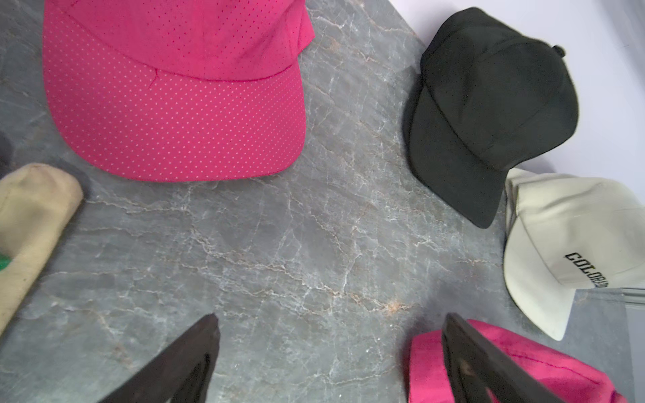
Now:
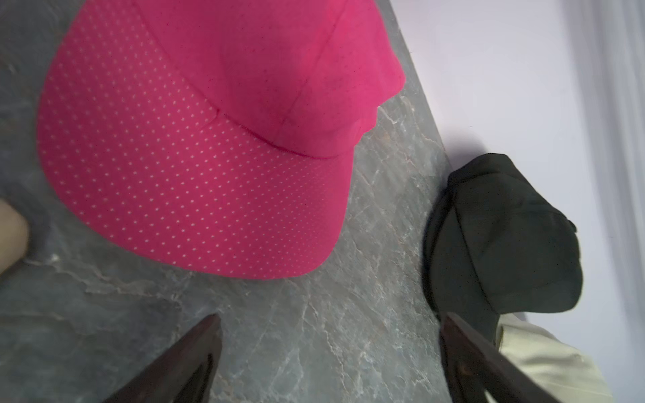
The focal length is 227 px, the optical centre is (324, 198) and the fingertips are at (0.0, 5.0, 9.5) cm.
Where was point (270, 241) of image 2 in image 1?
[231, 151]
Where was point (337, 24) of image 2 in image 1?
out of view
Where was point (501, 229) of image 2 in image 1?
[471, 83]
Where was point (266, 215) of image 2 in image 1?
[221, 134]
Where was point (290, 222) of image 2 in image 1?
[244, 135]
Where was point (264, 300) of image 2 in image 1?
[252, 201]
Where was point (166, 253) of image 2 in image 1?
[159, 174]
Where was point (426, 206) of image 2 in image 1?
[400, 97]
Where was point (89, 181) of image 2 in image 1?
[97, 145]
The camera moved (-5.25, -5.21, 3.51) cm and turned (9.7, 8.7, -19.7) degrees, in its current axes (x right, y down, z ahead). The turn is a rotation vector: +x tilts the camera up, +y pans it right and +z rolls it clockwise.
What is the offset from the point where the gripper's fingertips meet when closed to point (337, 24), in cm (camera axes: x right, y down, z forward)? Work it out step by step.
Match in image 1: out of view, so can't triangulate
Estimated depth ≈ 11.4 cm
Right of the camera ≈ 0.6 cm
Down from the camera ≈ -8.2 cm
Offset = (right, down, depth) − fingertips = (0.6, -8.2, 11.4) − (0.0, 5.0, 9.5) = (0.6, -13.2, 1.9) cm
If I closed now, would that point be between the fingertips? no
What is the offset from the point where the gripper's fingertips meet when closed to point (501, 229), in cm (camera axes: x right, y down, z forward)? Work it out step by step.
Match in image 1: (471, 83)
Lens distortion: small
Corrected for the turn = (471, 83) rotated by (-9.7, -8.7, 19.7) degrees = (440, 177)
Shift in x = 440 − 501 = -61 px
Pixels from centre = 440 − 324 = 116 px
Depth = (focal length × move right − pixels from centre × move ahead) / shift = (227 × (-5.25) − 116 × 3.51) / (-61) = (-1191.75 − 407.16) / (-61) = -1598.91 / (-61) = 26.2 cm
Right of the camera ≈ 20.4 cm
Down from the camera ≈ 3.3 cm
Offset = (right, down, depth) − fingertips = (20.4, 3.3, 26.2) − (0.0, 5.0, 9.5) = (20.4, -1.7, 16.7) cm
If I closed now, would that point be between the fingertips? no
